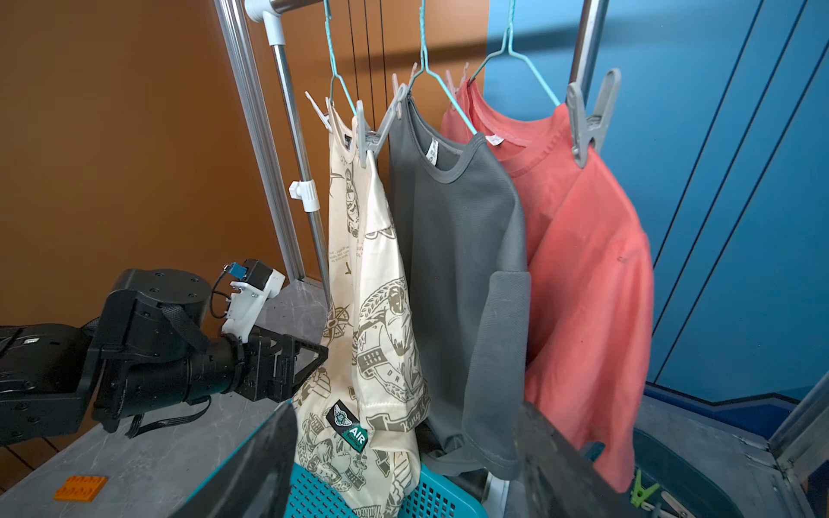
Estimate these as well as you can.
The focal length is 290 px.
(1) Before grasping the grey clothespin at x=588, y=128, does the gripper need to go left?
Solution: nope
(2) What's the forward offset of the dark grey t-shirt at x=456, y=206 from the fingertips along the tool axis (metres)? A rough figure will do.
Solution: 0.19 metres
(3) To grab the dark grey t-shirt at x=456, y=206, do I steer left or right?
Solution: right
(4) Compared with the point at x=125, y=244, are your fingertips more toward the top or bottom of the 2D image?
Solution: bottom
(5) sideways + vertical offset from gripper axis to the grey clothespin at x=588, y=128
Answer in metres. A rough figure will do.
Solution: 0.12 metres to the right / 0.07 metres up
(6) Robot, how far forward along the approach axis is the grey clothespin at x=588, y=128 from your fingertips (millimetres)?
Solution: 148 millimetres
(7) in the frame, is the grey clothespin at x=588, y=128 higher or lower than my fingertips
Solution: higher
